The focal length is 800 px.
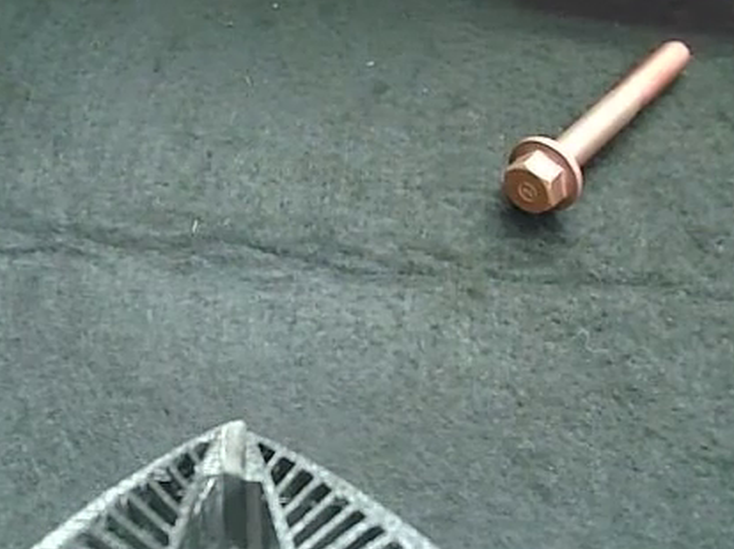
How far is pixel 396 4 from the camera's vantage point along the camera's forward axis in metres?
0.34

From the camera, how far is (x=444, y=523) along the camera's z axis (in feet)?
0.72

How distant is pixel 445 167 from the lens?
28.9 centimetres

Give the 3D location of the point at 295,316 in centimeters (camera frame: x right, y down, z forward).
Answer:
(-2.3, 1.3, 25.3)

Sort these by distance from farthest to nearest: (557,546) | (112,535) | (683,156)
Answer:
(683,156) → (557,546) → (112,535)

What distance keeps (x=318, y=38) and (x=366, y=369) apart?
0.15 metres

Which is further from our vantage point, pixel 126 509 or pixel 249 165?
pixel 249 165

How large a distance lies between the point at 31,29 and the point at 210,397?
187mm

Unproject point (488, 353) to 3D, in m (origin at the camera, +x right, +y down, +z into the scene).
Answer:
(0.038, 0.025, 0.249)

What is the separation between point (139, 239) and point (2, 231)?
47 millimetres

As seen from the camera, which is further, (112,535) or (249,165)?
(249,165)

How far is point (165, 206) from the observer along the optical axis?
0.901 ft

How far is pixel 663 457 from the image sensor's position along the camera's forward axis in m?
0.23

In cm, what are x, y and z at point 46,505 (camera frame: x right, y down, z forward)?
(-8.8, 6.4, 21.3)

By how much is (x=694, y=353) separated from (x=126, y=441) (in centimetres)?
17.3

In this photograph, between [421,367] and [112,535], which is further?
[421,367]

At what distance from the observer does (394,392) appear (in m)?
0.24

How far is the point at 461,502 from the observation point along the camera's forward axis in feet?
0.73

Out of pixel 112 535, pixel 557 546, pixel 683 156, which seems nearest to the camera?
pixel 112 535

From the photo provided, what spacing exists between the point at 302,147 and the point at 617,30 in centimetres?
14.0

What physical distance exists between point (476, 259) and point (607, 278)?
1.68 inches

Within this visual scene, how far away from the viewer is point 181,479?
0.12 m

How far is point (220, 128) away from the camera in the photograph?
0.30m
